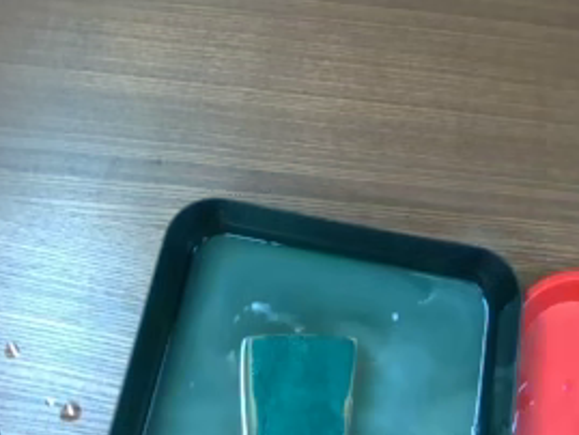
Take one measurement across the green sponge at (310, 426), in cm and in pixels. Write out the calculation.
True span ≈ 4.9 cm
Opposite edges: (246, 426), (347, 426)
Span in the image = 347 − 246 = 101 px
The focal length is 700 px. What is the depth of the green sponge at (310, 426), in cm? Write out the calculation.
Distance = focal length × true span ÷ span in the image = 700 × 4.9 ÷ 101 = 34.0 cm
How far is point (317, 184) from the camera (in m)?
0.422
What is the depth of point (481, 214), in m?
0.417
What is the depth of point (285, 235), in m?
0.397
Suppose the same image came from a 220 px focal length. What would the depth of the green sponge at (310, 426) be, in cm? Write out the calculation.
Distance = focal length × true span ÷ span in the image = 220 × 4.9 ÷ 101 = 10.7 cm
